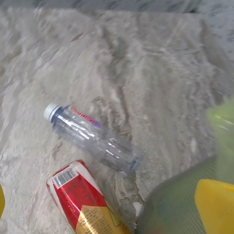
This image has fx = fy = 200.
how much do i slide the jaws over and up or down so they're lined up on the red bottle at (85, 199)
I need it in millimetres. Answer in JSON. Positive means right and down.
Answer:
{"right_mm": -16, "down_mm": 135}
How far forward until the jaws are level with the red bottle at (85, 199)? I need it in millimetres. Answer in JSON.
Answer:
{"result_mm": 116}
